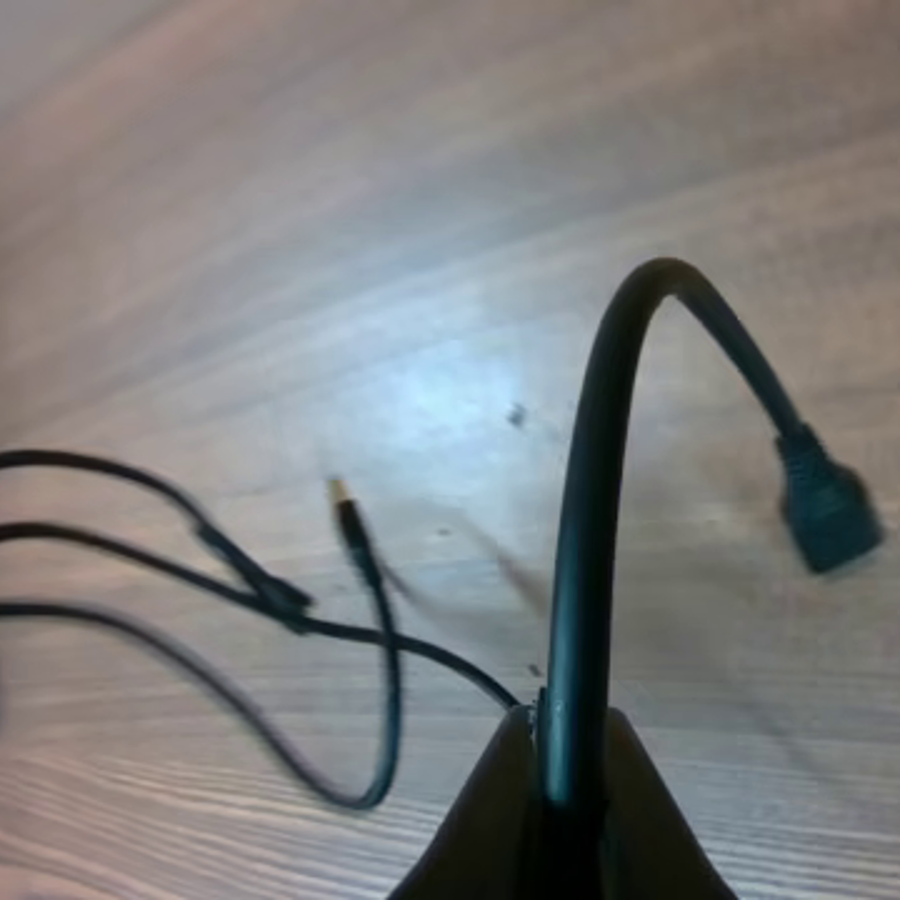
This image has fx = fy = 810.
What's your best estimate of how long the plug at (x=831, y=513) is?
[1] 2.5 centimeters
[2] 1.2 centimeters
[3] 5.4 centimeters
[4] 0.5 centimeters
[3]
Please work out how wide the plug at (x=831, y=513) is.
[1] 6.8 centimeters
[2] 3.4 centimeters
[2]
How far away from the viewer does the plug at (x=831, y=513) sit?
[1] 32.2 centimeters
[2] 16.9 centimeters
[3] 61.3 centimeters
[1]
